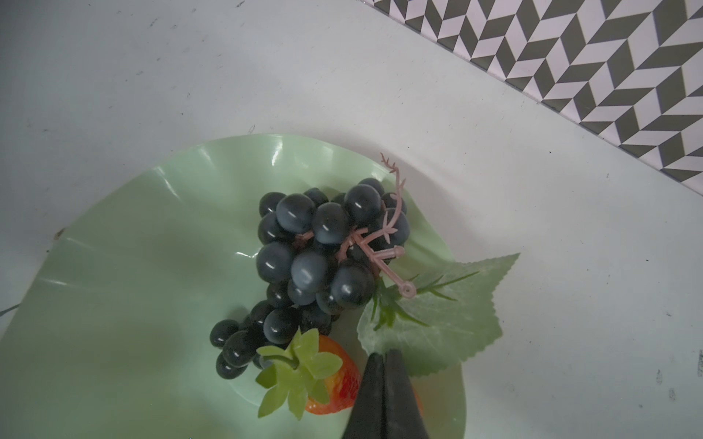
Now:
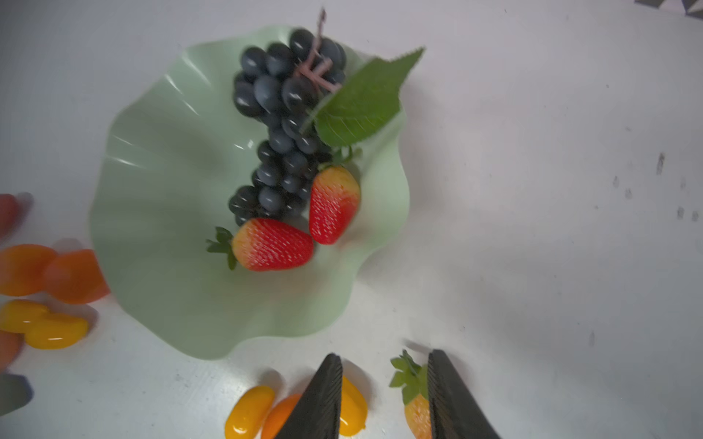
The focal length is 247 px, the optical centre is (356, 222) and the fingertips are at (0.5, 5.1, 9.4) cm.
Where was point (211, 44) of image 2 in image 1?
[232, 138]
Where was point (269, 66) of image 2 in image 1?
[317, 232]
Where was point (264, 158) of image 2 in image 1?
[276, 300]
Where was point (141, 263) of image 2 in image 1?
out of view
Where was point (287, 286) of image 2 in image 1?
out of view
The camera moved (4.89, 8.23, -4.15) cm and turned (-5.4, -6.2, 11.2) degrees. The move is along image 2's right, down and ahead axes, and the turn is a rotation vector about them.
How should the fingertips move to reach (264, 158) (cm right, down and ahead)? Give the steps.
In image 1: (276, 300)
Lens distortion: small
Corrected for the turn = (276, 300) rotated by (5.4, 6.2, -11.2) degrees = (320, 284)
Shift in y = 284 − 158 = 126 px
Pixels from centre = 284 − 222 = 62 px
Depth = (focal length × move down − pixels from centre × move ahead) ÷ shift = (247 × 8.23 − 62 × (-4.15)) ÷ 126 = (2032.81 − (-257.3)) ÷ 126 = 2290.11 ÷ 126 = 18.2 cm
Right of the camera ≈ -6.8 cm
Down from the camera ≈ -4.5 cm
From the fingertips = (right, down, depth) − fingertips = (-6.8, -4.5, 18.2) − (0.5, 5.1, 9.4) = (-7.3, -9.6, 8.8) cm
Would closing now pinch that exact spot? no
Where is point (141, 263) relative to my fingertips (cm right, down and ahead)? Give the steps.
In image 1: out of view, so can't triangulate
Estimated depth ≈ 17.7 cm
Right of the camera ≈ -15.5 cm
Down from the camera ≈ 2.8 cm
From the fingertips = (right, down, depth) − fingertips = (-15.5, 2.8, 17.7) − (0.5, 5.1, 9.4) = (-16.0, -2.3, 8.3) cm
Would closing now pinch that exact spot? no
